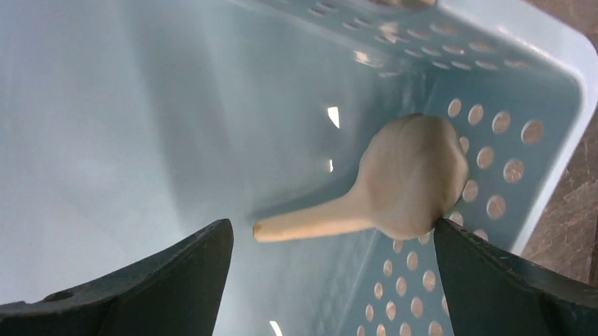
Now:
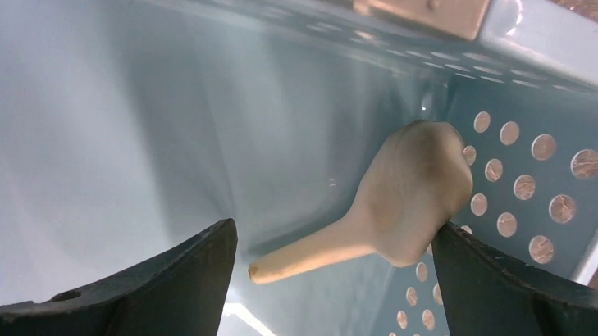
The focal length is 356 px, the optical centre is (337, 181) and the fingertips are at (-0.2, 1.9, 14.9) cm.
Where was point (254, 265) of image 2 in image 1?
[258, 224]
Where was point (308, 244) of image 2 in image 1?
[308, 214]
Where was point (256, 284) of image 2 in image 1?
[257, 242]
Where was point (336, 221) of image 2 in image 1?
[337, 198]
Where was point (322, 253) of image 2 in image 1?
[322, 222]
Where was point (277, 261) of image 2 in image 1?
[278, 224]
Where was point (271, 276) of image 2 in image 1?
[272, 236]
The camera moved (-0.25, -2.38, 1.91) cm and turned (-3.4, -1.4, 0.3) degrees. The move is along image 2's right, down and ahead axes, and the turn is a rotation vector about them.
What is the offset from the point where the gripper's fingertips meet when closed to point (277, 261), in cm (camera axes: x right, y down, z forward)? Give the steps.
In image 1: (278, 224)
Lens distortion: small
With the camera's turn undone = (278, 224) rotated by (3.4, 1.4, -0.3) degrees = (287, 203)
Disparity in y = 203 - 261 = -58 px
Pixels from centre = 203 - 181 = 22 px
Depth = (focal length * move down - pixels from centre * move ahead) / disparity = (356 * (-2.38) - 22 * 1.91) / (-58) = (-847.28 - 42.02) / (-58) = -889.3 / (-58) = 15.3 cm
Right of the camera = (x - centre x) * depth / focal length = (277 - 337) * 15.3 / 356 = -2.6 cm
Down from the camera = (y - centre y) * depth / focal length = (261 - 181) * 15.3 / 356 = 3.4 cm
Offset = (right, down, depth) - fingertips = (-2.6, 3.4, 15.3) - (-0.2, 1.9, 14.9) = (-2.4, 1.5, 0.4) cm
Would the fingertips close on that exact spot? maybe
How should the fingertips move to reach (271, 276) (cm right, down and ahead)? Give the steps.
In image 1: (272, 236)
Lens distortion: small
With the camera's turn undone = (272, 236) rotated by (3.4, 1.4, -0.3) degrees = (282, 215)
Disparity in y = 215 - 276 = -61 px
Pixels from centre = 215 - 181 = 34 px
Depth = (focal length * move down - pixels from centre * move ahead) / disparity = (356 * (-2.38) - 34 * 1.91) / (-61) = (-847.28 - 64.94) / (-61) = -912.22 / (-61) = 15.0 cm
Right of the camera = (x - centre x) * depth / focal length = (271 - 337) * 15.0 / 356 = -2.8 cm
Down from the camera = (y - centre y) * depth / focal length = (276 - 181) * 15.0 / 356 = 4.0 cm
Offset = (right, down, depth) - fingertips = (-2.8, 4.0, 15.0) - (-0.2, 1.9, 14.9) = (-2.6, 2.1, 0.1) cm
Would the fingertips close on that exact spot? maybe
